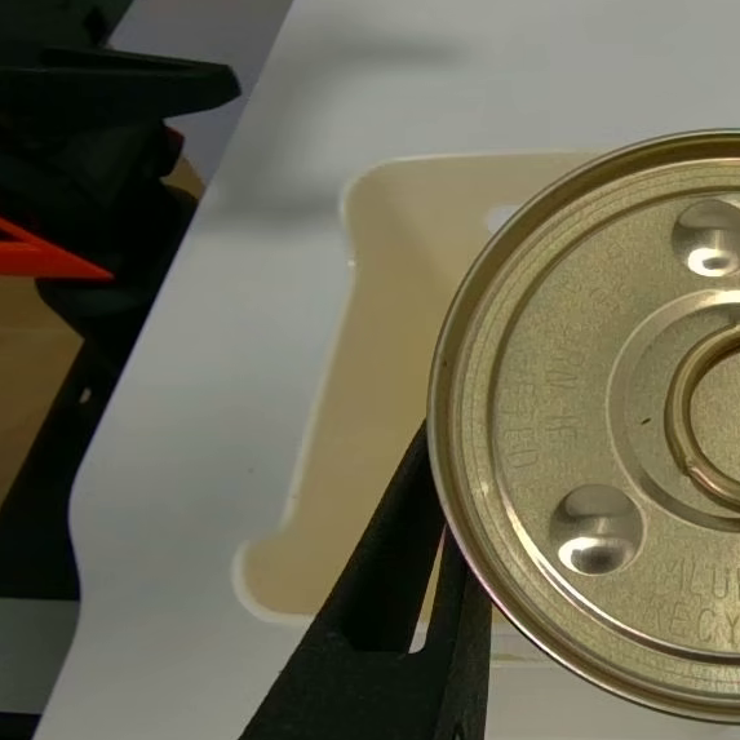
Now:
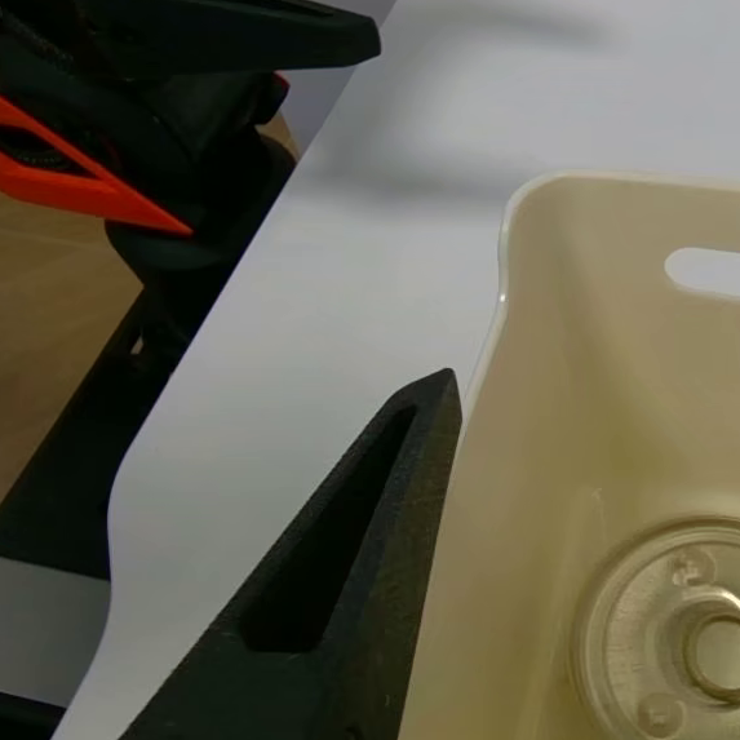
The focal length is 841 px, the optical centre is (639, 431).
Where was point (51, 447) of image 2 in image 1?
[16, 495]
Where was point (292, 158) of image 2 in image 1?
[195, 200]
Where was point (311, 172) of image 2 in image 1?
[213, 209]
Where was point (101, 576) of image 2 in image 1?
[73, 598]
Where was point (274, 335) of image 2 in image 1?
[197, 353]
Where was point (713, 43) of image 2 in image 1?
[559, 46]
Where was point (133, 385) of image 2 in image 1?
[85, 430]
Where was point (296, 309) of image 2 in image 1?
[213, 328]
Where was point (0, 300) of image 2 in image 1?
out of view
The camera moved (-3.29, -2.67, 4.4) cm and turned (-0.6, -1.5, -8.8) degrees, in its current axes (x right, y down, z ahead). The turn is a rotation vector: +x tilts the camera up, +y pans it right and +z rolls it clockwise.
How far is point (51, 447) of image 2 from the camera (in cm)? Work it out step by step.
Same point in image 1: (16, 495)
Lens distortion: too large to triangulate
Depth ≈ 38.8 cm
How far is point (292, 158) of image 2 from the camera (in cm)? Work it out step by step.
Same point in image 1: (195, 200)
Lens distortion: small
Without the rotation = (195, 200) rotated by (0.6, 1.5, 8.8) degrees = (262, 131)
Shift in x = 262 - 292 = -30 px
Pixels from centre = 262 - 639 = -377 px
Depth = (focal length * move right - pixels from centre * move ahead) / shift = (841 * (-3.29) - (-377) * 4.4) / (-30) = (-2766.89 - (-1658.8)) / (-30) = -1108.09 / (-30) = 36.9 cm
